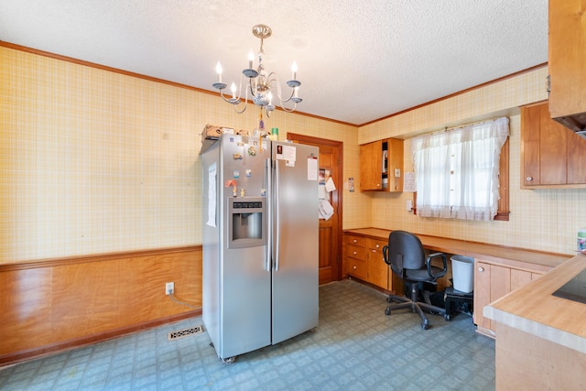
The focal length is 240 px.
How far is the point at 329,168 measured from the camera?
12.5 feet

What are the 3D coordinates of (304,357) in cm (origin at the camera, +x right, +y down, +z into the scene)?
(10, 138, 204)

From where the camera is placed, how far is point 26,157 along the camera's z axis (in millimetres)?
2020

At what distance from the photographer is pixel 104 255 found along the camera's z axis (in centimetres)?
226

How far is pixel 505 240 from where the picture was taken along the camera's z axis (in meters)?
2.65

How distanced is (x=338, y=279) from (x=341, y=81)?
289 centimetres

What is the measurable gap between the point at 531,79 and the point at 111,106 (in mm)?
4025

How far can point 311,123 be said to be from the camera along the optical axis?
143 inches

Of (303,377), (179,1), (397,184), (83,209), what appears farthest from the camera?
(397,184)

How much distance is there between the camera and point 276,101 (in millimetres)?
3145

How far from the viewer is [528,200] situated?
2.49 meters

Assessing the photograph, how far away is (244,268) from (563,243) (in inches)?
118

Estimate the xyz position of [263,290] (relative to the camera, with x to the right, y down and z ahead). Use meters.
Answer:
(-0.26, 0.82, 2.05)

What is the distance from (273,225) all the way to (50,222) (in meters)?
1.95

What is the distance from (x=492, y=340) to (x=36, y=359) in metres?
3.99

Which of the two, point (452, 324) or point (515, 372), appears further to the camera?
point (452, 324)

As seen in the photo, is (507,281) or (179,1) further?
(507,281)

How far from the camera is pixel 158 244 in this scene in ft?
8.32

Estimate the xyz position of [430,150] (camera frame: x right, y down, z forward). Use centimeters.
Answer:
(192, -63, 333)

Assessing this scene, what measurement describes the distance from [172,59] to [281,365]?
111 inches

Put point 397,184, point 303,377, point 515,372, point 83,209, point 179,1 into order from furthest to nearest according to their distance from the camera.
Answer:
point 397,184 → point 83,209 → point 303,377 → point 179,1 → point 515,372

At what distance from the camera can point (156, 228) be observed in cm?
252

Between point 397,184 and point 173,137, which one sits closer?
point 173,137
